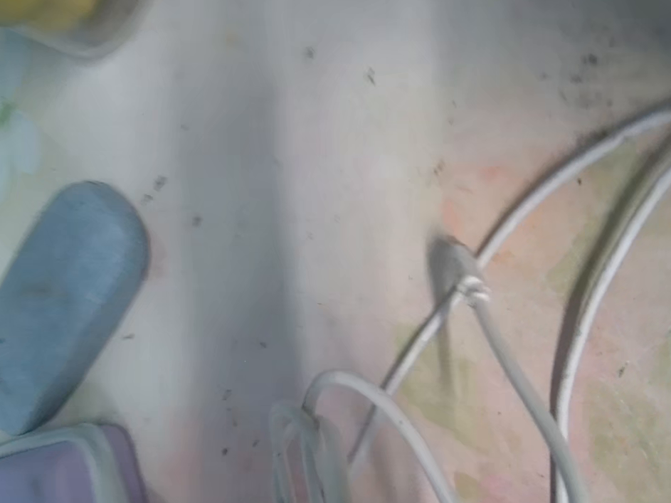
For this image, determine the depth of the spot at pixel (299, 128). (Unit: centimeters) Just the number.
20.9
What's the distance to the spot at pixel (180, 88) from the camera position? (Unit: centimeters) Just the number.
24.4
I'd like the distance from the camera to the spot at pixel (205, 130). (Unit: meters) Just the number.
0.235
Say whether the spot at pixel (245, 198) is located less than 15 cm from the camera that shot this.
no
